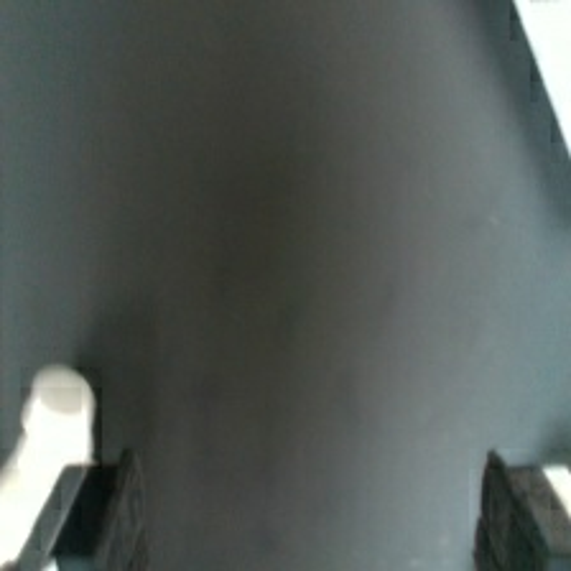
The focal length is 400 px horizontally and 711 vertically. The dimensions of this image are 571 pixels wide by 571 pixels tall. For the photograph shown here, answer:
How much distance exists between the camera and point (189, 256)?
0.17 metres

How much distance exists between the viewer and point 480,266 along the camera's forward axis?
0.549 feet

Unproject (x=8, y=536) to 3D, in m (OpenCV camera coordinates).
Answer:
(-0.107, 0.055, 0.153)

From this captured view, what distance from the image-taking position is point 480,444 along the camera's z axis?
0.601ft

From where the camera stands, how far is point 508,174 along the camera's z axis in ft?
0.53

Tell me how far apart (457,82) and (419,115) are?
0.050ft

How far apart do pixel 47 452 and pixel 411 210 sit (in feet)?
0.50

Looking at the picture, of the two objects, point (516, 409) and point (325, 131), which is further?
point (516, 409)

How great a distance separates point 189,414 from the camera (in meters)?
0.18

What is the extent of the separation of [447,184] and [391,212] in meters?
0.02

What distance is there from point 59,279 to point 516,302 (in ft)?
0.62

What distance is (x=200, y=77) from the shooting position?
0.15m

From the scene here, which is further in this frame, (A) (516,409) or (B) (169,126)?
(A) (516,409)

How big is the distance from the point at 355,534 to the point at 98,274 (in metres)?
0.13

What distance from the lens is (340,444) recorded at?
0.18 meters

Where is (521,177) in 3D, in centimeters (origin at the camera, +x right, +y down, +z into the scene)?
(9.2, -2.3, 16.0)

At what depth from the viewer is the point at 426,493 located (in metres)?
0.19

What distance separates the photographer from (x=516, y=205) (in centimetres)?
16.2

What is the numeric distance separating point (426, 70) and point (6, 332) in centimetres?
18.1

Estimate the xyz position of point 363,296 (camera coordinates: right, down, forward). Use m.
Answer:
(0.031, 0.004, 0.169)
